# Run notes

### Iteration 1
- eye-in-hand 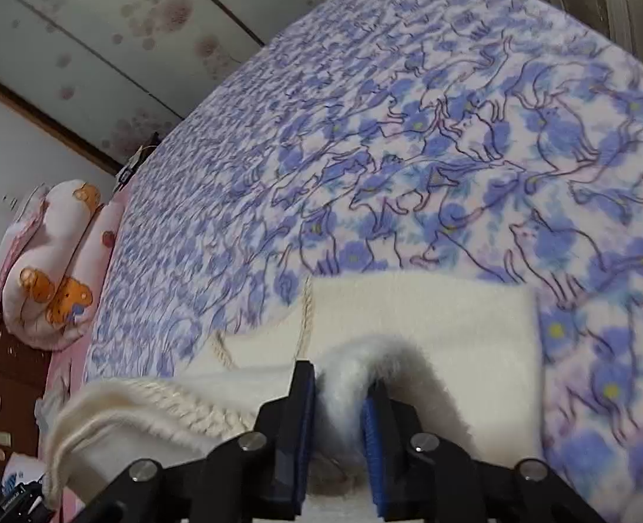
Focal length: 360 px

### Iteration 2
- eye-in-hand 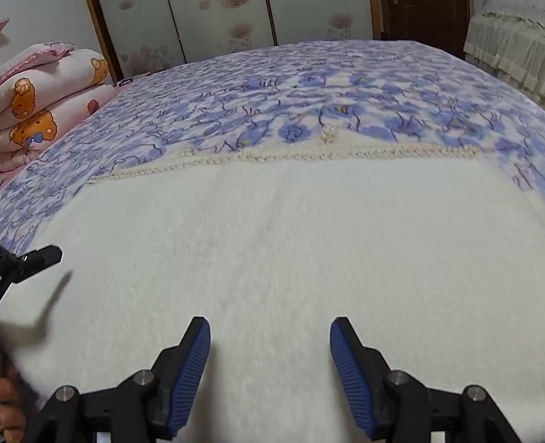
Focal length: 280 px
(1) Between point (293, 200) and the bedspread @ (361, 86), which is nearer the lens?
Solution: point (293, 200)
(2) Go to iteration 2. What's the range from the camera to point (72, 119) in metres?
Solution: 0.910 metres
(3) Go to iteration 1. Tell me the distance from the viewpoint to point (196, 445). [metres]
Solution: 0.115 metres
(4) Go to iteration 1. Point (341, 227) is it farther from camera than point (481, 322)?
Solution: yes
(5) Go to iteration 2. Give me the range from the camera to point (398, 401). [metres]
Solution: 0.061 metres
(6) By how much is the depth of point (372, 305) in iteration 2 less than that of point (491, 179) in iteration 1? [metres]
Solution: 0.191 metres
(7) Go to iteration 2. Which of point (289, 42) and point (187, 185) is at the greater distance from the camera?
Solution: point (289, 42)
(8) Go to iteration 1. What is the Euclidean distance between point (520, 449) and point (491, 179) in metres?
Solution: 0.267 metres
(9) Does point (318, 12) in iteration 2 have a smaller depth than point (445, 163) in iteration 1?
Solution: no
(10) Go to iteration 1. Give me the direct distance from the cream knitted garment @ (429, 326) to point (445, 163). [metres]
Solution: 0.202 metres
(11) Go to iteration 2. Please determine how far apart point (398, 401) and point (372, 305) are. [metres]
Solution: 0.096 metres
